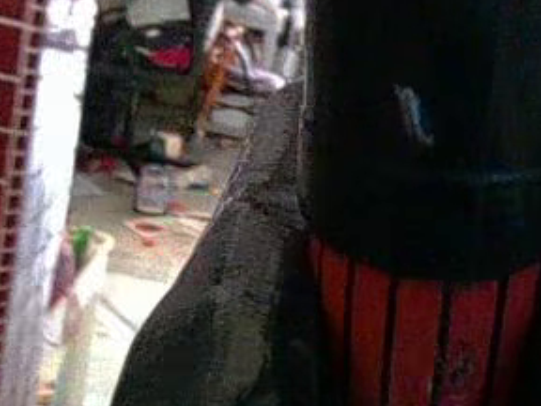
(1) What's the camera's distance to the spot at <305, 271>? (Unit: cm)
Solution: The depth is 6.8 cm.
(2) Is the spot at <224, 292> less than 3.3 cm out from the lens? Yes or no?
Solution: No.
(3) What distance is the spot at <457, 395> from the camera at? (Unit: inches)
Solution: It's 2.6 in away.
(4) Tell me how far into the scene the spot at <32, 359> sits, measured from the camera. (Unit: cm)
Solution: Depth: 92.4 cm.
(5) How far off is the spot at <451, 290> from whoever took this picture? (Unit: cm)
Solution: The depth is 6.1 cm.
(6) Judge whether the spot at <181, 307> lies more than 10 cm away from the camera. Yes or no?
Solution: No.
